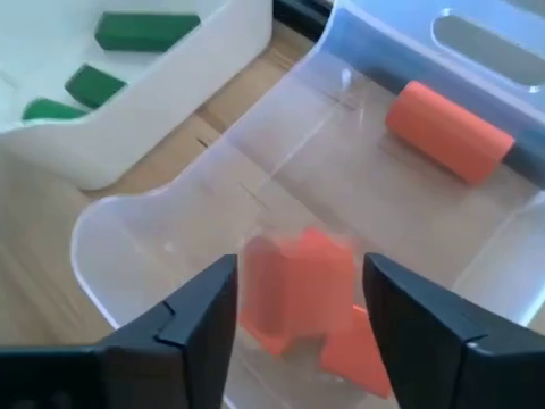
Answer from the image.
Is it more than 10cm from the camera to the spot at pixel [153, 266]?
Yep
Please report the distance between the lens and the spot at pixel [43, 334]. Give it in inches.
About 8in
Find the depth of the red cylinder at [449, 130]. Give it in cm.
About 20cm
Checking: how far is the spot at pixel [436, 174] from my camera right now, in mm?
About 217mm
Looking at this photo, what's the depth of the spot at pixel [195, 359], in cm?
About 6cm
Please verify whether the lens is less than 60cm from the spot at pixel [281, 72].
Yep
